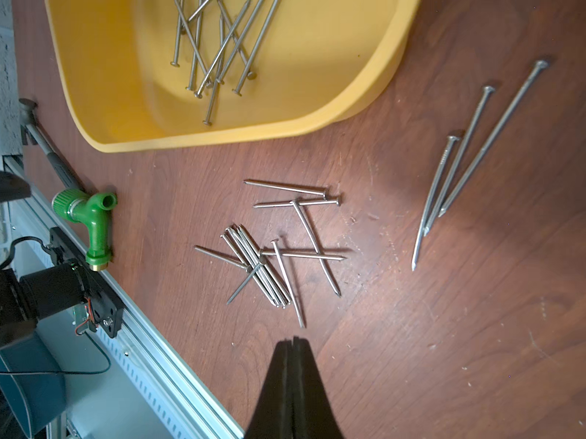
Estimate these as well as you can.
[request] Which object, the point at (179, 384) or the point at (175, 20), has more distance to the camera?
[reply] point at (179, 384)
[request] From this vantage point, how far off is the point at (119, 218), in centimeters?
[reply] 30.2
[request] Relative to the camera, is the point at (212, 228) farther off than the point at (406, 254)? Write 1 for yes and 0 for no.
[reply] 1
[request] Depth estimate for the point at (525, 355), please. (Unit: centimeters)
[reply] 13.3
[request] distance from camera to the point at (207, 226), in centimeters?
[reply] 23.0
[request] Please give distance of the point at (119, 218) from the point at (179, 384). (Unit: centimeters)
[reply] 20.9
